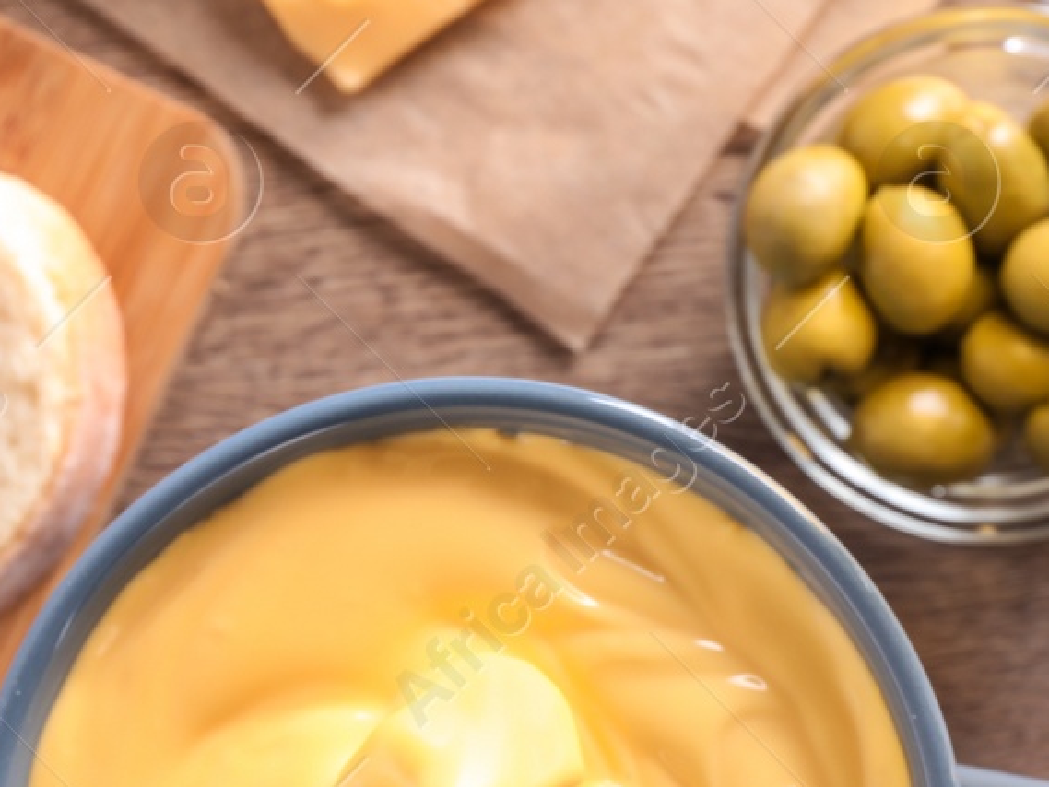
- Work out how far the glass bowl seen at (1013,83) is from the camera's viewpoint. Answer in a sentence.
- Relative to the camera, the glass bowl seen at (1013,83) sits at a depth of 47.2 cm.
